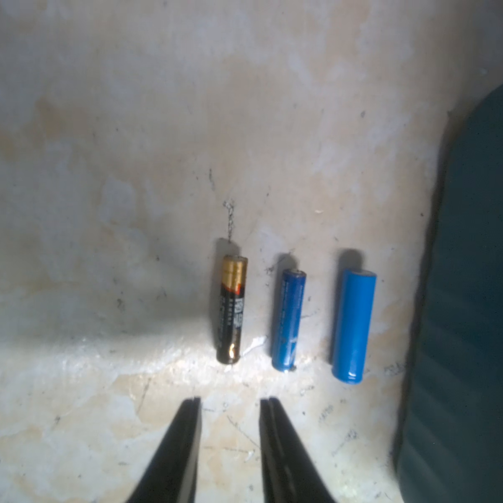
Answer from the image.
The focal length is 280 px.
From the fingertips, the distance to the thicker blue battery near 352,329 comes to 6.2 cm.
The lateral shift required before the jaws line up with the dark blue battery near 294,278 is 2.3 cm right.
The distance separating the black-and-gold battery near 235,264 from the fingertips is 4.9 cm.
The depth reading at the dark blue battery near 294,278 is 11.9 cm.
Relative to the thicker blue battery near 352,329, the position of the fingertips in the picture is lower.
